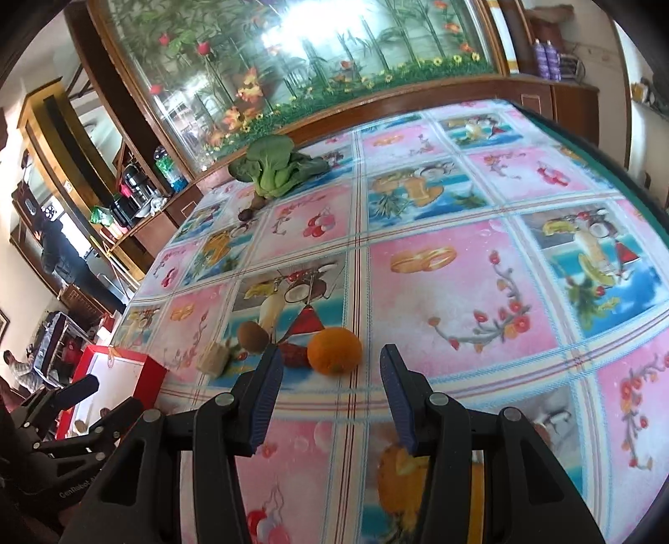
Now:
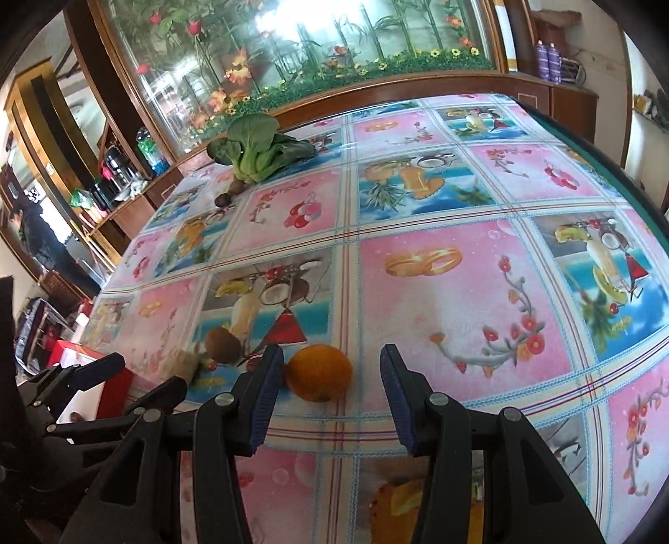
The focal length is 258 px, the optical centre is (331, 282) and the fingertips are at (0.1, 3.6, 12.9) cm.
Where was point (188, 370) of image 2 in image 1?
[220, 362]
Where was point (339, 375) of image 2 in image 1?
[351, 354]
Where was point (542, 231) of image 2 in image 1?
[531, 226]
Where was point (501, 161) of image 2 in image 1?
[496, 166]
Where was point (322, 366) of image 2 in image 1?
[336, 349]
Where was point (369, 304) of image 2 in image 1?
[377, 296]
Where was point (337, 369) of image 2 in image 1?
[349, 350]
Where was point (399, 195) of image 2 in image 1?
[403, 204]
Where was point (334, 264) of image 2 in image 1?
[347, 266]
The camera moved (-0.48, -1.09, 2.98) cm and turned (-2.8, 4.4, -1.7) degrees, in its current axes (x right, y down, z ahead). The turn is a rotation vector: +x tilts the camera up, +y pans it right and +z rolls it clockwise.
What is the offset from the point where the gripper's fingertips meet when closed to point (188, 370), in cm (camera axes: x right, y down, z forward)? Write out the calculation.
In image 1: (220, 362)
Lens distortion: too large to triangulate
Depth by eye ≈ 15.1 cm
Right of the camera ≈ -9.9 cm
Down from the camera ≈ 6.1 cm
Offset = (right, down, depth) - fingertips = (-9.9, 6.1, 15.1) - (0.1, 3.6, 12.9) = (-10.0, 2.5, 2.2) cm
Between the fingers? no
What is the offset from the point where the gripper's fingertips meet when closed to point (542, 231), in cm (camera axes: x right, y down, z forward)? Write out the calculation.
In image 1: (531, 226)
Lens distortion: too large to triangulate
Depth by eye ≈ 14.2 cm
Right of the camera ≈ 15.8 cm
Down from the camera ≈ -3.9 cm
Offset = (right, down, depth) - fingertips = (15.8, -3.9, 14.2) - (0.1, 3.6, 12.9) = (15.7, -7.5, 1.3) cm
Between the fingers? no
